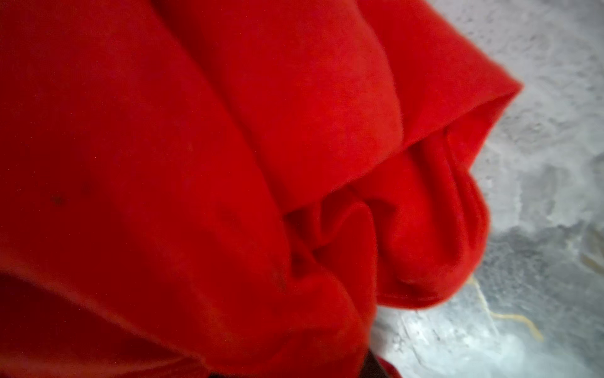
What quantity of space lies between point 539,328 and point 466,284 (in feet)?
0.099

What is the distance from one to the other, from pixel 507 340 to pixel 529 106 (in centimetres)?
8.6

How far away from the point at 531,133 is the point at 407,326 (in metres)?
0.086

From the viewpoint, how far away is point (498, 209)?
3.26 inches

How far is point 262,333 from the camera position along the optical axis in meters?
0.058

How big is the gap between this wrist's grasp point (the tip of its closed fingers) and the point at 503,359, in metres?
0.087

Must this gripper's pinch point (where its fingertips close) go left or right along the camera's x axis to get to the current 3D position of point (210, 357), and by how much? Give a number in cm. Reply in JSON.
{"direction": "left", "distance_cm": 2.3}

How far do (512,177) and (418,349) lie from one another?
7.6cm

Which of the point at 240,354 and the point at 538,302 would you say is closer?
the point at 240,354

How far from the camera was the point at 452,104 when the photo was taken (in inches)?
2.50

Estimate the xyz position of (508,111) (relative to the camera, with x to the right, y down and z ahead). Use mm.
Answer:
(80, -29, 80)

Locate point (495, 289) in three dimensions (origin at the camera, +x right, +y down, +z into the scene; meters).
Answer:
(0.080, 0.036, 0.085)

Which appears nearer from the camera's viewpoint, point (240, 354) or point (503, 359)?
point (240, 354)

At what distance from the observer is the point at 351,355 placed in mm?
63

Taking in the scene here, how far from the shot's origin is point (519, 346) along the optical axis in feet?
0.279

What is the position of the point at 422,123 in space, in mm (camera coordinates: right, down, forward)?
(38, -20, 65)

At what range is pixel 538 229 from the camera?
3.19 inches

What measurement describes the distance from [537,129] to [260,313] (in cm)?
11.5

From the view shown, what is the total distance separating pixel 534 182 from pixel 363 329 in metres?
0.083

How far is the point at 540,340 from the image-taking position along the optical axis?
8.4 centimetres

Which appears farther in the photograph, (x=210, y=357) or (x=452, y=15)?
(x=452, y=15)

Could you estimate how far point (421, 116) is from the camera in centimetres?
6.4

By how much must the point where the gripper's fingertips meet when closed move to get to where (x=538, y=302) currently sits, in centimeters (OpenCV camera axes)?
(9.6, -1.1, -1.1)

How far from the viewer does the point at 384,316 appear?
0.307 feet
